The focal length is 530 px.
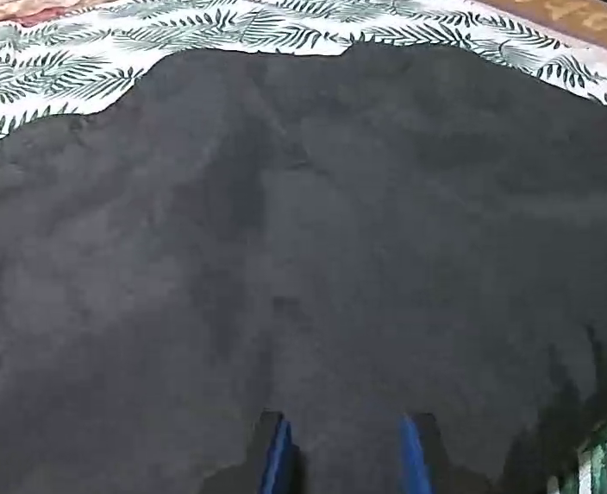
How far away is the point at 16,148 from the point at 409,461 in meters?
0.282

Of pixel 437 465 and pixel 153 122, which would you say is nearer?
pixel 437 465

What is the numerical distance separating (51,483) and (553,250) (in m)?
0.175

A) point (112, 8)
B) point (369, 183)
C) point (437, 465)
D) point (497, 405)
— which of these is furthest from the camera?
point (112, 8)

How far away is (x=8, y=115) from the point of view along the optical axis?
0.426m

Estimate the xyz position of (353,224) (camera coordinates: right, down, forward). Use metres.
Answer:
(0.018, -0.008, 0.187)

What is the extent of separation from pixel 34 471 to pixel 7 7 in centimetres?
121.7

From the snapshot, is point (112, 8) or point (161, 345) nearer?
point (161, 345)

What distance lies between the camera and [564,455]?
0.128 meters

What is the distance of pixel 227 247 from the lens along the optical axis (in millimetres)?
181

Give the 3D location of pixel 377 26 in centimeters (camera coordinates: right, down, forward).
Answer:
(7.9, -25.1, 56.0)

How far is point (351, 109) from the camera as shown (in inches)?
10.44

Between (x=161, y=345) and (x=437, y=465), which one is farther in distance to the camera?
(x=161, y=345)

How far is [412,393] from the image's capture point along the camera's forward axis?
0.133 meters

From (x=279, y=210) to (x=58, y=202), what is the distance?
104 mm

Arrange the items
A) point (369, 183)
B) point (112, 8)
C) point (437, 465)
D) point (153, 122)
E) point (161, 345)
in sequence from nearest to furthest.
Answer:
1. point (437, 465)
2. point (161, 345)
3. point (369, 183)
4. point (153, 122)
5. point (112, 8)

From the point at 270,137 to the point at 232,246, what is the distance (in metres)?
0.077

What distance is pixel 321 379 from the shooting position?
0.452ft

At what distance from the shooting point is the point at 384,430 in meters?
0.125

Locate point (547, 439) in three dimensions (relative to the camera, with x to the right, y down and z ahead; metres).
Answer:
(0.066, 0.051, 0.125)

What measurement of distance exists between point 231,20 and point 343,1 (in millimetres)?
156

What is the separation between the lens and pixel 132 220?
0.648 ft

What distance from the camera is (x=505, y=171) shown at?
0.224 meters
